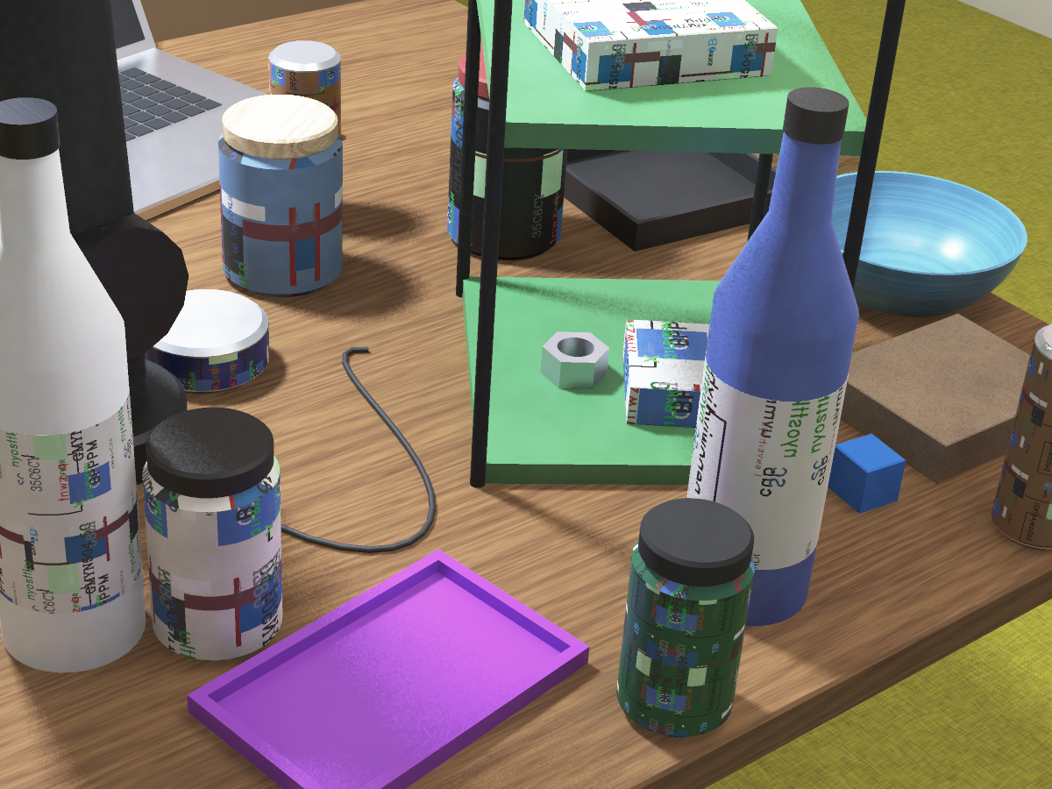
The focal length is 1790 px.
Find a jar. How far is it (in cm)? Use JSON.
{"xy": [685, 617], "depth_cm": 87.2}
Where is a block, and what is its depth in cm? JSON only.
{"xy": [866, 473], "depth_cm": 108.1}
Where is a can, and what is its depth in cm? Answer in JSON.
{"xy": [215, 342], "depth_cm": 115.6}
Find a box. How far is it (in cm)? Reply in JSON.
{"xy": [664, 372], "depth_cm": 114.1}
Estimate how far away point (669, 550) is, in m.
0.87
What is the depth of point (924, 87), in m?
3.83
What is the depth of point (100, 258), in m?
0.99
